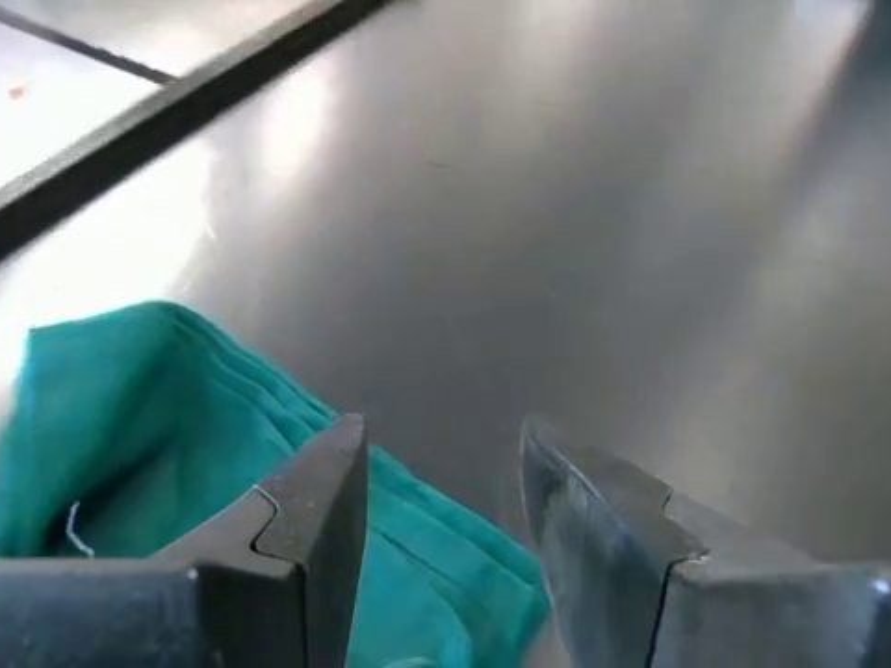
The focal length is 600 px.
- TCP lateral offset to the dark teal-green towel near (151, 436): left: 4.1 inches
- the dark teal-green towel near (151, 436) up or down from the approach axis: down
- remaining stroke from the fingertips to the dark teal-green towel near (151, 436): 4.1 inches
